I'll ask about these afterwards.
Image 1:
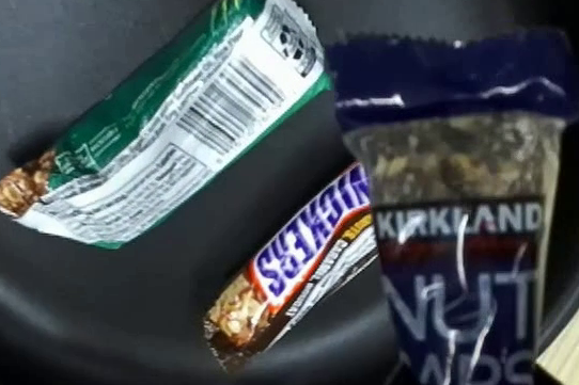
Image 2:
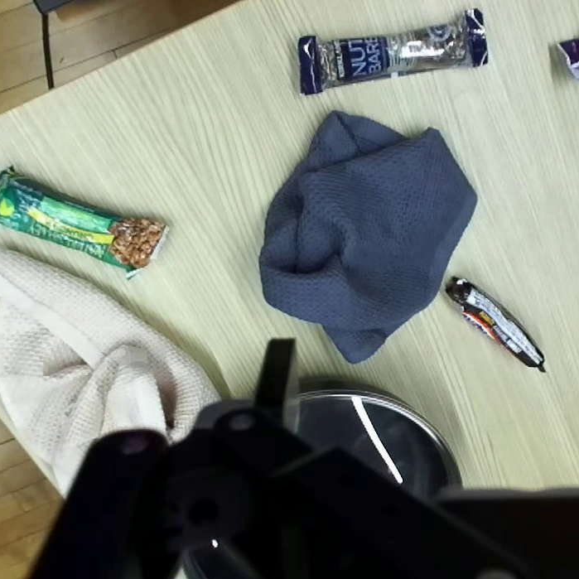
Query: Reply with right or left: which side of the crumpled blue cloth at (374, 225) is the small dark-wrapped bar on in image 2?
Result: right
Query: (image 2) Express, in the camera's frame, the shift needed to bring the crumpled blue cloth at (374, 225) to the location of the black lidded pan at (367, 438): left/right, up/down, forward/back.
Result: left by 2 mm, down by 210 mm, forward by 112 mm
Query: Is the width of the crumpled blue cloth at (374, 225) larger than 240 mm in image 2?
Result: no
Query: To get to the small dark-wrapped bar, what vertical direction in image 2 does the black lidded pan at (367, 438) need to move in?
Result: up
